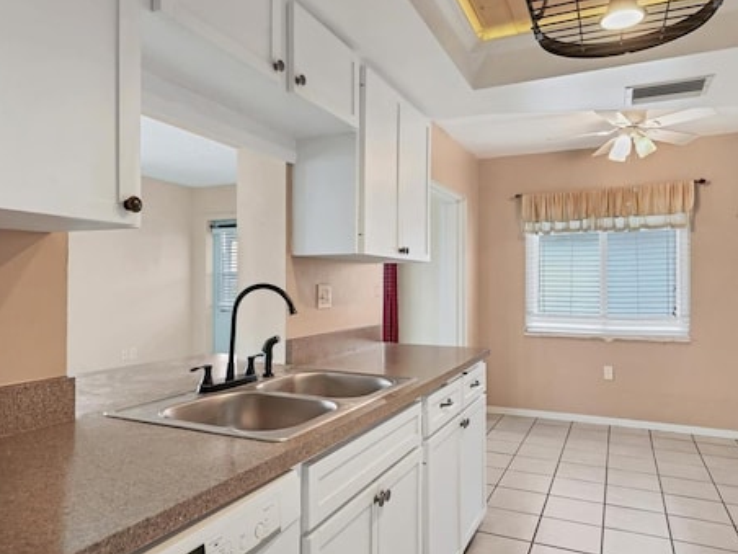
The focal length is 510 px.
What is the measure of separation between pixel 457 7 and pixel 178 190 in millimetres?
4190

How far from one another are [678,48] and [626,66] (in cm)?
21

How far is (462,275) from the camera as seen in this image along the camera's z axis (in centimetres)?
455

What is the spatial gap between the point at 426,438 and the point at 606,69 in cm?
183

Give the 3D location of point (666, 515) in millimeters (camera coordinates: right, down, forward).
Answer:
(1674, 1336, 2782)

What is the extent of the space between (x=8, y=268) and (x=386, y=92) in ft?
5.55

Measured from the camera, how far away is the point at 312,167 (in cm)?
224

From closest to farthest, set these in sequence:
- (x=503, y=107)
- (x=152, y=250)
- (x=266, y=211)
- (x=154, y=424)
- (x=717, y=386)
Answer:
(x=154, y=424) < (x=266, y=211) < (x=503, y=107) < (x=717, y=386) < (x=152, y=250)

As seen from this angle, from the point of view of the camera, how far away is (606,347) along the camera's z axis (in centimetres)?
453

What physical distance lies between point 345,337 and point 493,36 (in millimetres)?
1691

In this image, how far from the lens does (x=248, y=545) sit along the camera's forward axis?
98cm

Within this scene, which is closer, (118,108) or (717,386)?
(118,108)

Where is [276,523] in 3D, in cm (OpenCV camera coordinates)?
(-19, 51, 106)

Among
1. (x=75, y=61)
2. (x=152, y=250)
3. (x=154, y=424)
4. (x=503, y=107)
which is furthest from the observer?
(x=152, y=250)

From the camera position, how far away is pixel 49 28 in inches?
38.5

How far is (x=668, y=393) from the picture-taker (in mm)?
4305

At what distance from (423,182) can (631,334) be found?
9.23 ft

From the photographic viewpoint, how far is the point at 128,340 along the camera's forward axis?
16.5 ft

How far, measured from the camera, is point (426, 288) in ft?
15.6

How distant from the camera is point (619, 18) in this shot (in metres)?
1.39

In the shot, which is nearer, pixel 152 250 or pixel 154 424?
pixel 154 424

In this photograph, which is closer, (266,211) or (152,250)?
(266,211)

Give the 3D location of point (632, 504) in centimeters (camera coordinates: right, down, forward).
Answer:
(155, 133, 293)
